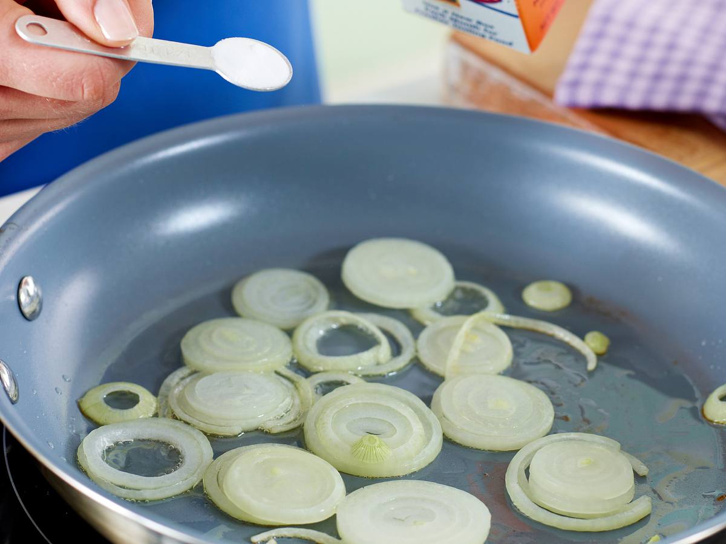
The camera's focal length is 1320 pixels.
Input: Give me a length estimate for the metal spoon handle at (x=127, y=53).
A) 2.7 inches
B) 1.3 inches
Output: A) 2.7 inches
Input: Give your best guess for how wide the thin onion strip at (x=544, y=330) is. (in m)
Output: 0.005 meters.
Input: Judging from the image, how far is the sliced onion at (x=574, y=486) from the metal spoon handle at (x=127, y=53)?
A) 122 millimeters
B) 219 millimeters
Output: B) 219 millimeters
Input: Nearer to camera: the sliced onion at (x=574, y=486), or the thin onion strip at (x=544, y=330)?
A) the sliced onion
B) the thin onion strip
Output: A) the sliced onion
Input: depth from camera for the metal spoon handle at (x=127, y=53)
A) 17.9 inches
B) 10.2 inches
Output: A) 17.9 inches
